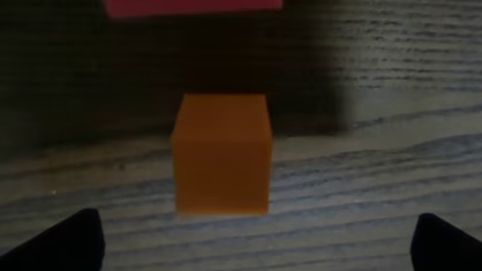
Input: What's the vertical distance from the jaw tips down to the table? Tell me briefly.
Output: The tips are 0.034 m up.
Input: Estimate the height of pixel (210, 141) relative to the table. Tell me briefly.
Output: Its height is 0.027 m.
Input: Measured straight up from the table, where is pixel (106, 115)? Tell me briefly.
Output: Its height is 0.000 m.
